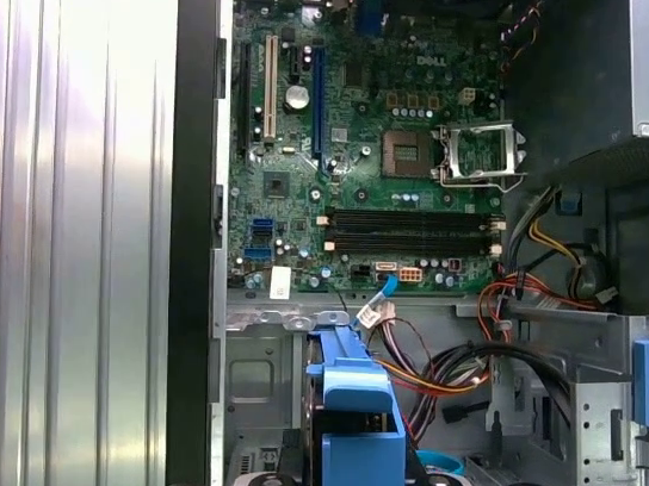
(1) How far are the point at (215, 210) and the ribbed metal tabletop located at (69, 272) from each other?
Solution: around 0.220 m
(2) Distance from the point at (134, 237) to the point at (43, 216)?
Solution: around 0.075 m
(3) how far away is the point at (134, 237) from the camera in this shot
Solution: around 0.392 m
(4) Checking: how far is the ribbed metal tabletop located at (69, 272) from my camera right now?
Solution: around 0.384 m
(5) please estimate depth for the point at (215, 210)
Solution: around 0.233 m
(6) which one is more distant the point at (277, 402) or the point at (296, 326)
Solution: the point at (277, 402)
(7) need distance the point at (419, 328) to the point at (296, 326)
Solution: around 0.190 m
